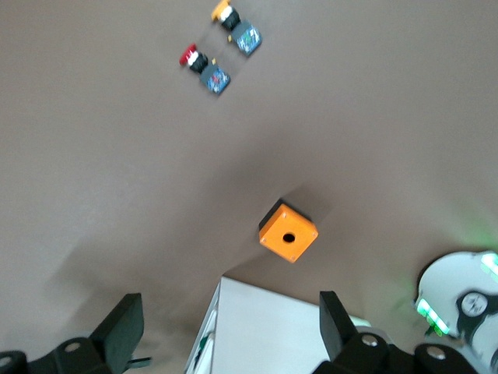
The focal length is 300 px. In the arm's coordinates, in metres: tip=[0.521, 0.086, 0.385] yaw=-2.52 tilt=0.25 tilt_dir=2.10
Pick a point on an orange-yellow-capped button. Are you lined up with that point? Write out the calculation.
Orange-yellow-capped button: pixel (233, 24)
Where the gripper would land: (247, 141)
Offset right in the picture ≈ -0.019 m
Offset up in the picture ≈ 0.181 m
Picture right, in the arm's axes = (cos(yaw), sin(yaw)) = (cos(-2.52), sin(-2.52)) = (-0.813, -0.582)
Picture up, in the arm's axes = (-sin(yaw), cos(yaw)) = (0.582, -0.813)
Move = offset right × picture right + offset up × picture up = -0.019 × (-0.813, -0.582) + 0.181 × (0.582, -0.813) = (0.121, -0.136) m
New position = tip + move = (0.521, 0.086) + (0.121, -0.136) = (0.642, -0.050) m
Length of the move = √(0.121² + (-0.136)²) = 0.182 m
Lined up (within 0.02 m)? 0.182 ≥ 0.02, so no
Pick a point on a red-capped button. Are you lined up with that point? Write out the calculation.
Red-capped button: pixel (203, 66)
Where the gripper would land: (247, 141)
Offset right in the picture ≈ -0.066 m
Offset up in the picture ≈ 0.123 m
Picture right, in the arm's axes = (cos(yaw), sin(yaw)) = (cos(-2.52), sin(-2.52)) = (-0.813, -0.582)
Picture up, in the arm's axes = (-sin(yaw), cos(yaw)) = (0.582, -0.813)
Move = offset right × picture right + offset up × picture up = -0.066 × (-0.813, -0.582) + 0.123 × (0.582, -0.813) = (0.125, -0.062) m
New position = tip + move = (0.521, 0.086) + (0.125, -0.062) = (0.646, 0.024) m
Length of the move = √(0.125² + (-0.062)²) = 0.140 m
Lined up (within 0.02 m)? 0.140 ≥ 0.02, so no
